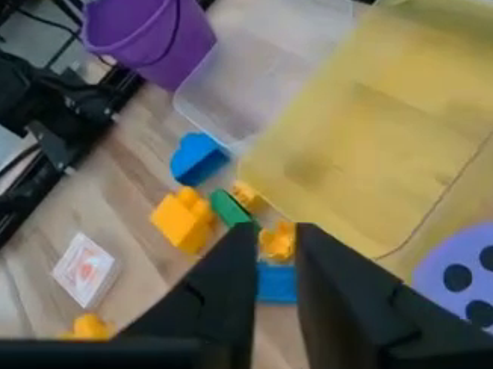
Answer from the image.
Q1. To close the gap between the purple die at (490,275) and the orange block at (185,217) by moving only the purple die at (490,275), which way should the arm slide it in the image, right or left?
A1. Left.

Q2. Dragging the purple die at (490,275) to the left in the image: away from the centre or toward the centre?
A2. Toward the centre.

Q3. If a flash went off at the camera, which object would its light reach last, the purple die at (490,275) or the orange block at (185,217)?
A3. The orange block.

